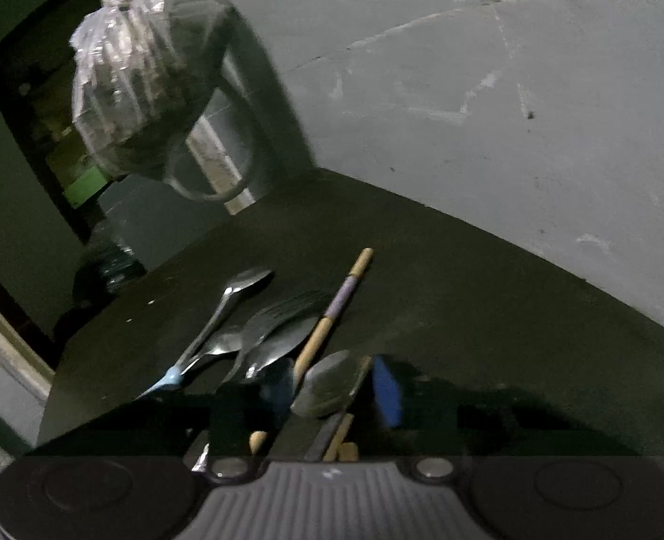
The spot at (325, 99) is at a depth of 0.323 meters.
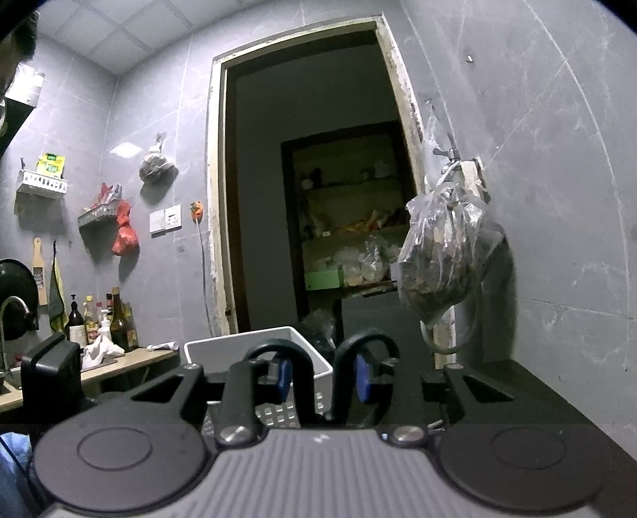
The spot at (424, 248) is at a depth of 0.550 meters.
